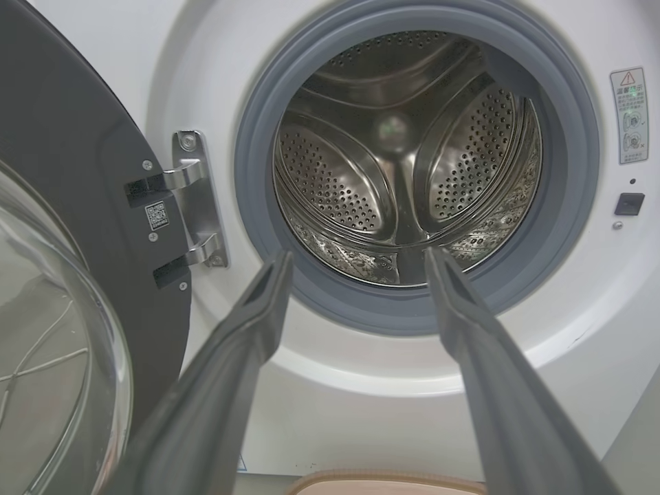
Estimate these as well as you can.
Operator: How far away from the viewer does point [112, 156] sit?
[A] 136 millimetres
[B] 254 millimetres
[C] 73 millimetres
[D] 471 millimetres
Robot: B
Operator: Compare the depth of point [315, 92] and point [346, 203]. Which is farther?
[A] point [346, 203]
[B] point [315, 92]
Robot: A
Operator: Seen from the camera, which is farther off, the drum seen at [403, 159] or point [243, 273]?
[A] the drum seen at [403, 159]
[B] point [243, 273]
Robot: A
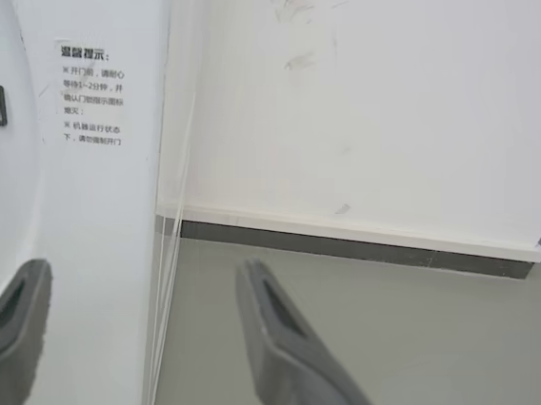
Operator: How far away from the viewer does point [105, 77] sit?
[A] 452 millimetres
[B] 213 millimetres
[C] 959 millimetres
Robot: B
Operator: Compare the depth of point [71, 310] and the scuffed white wall seen at [385, 53]. Which is farther?
[A] the scuffed white wall seen at [385, 53]
[B] point [71, 310]
Robot: A
Operator: Seen from the camera, which is farther off, point [216, 236] or point [384, 70]?
[A] point [216, 236]
[B] point [384, 70]
Robot: A
